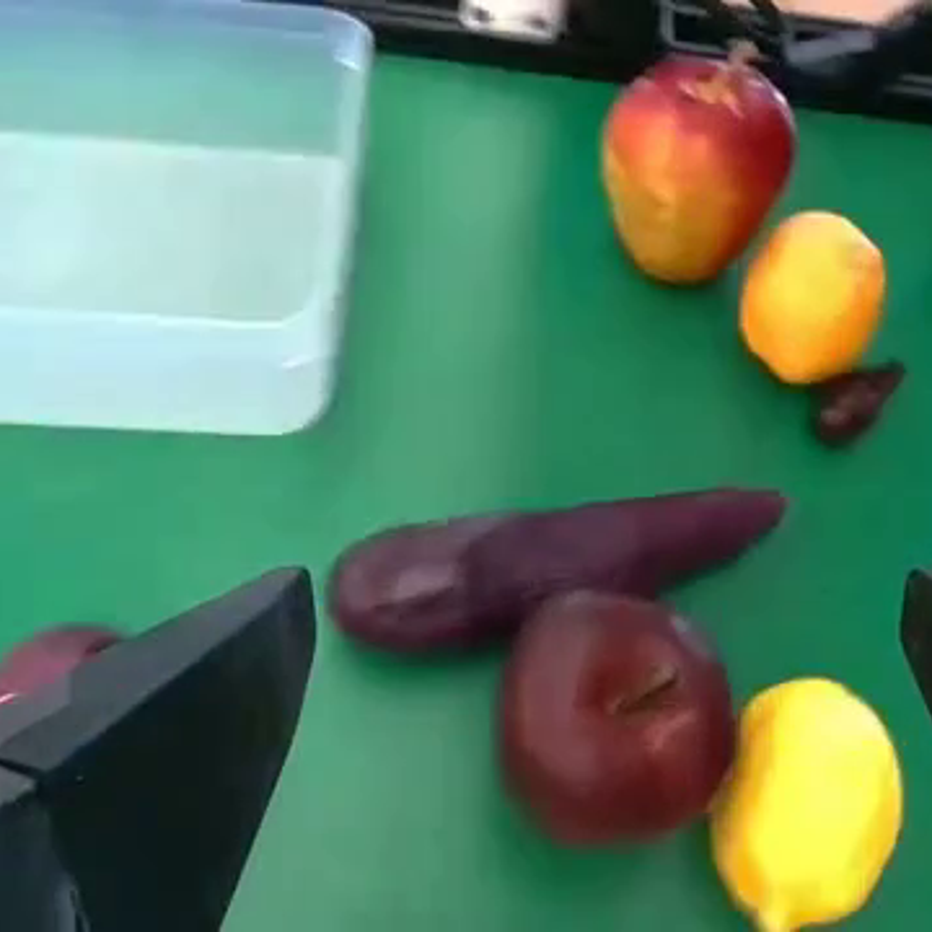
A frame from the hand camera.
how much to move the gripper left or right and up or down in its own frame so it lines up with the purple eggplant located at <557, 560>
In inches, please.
left: 0.2 inches, down: 2.3 inches

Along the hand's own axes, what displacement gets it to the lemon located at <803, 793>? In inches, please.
right: 2.4 inches, down: 4.0 inches, forward: 3.4 inches

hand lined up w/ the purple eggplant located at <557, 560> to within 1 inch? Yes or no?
no

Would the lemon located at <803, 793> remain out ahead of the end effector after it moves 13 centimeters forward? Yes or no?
no

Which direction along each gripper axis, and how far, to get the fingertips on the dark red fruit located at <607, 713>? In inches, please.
right: 0.2 inches, down: 2.7 inches, forward: 2.9 inches

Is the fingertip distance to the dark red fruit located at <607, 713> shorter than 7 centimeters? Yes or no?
no

